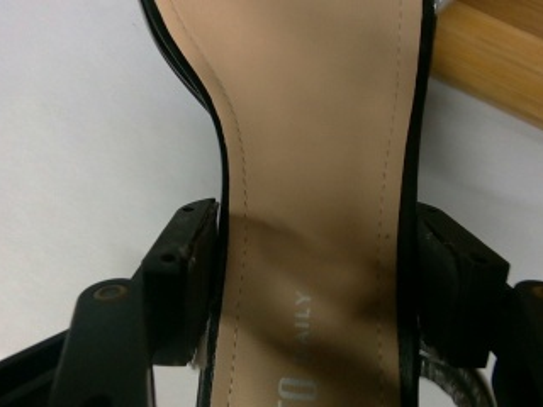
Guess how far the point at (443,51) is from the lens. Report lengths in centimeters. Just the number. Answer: 11.2
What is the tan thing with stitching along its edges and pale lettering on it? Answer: It is a shoe, probably a sandal or slipper, seen from above its insole.
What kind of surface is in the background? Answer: A plain, whitish surface.
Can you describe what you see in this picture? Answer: Two black gripper fingers are on either side of a tan shoe insole with black edges, above a plain pale surface, with a piece of light wood in the top right corner.
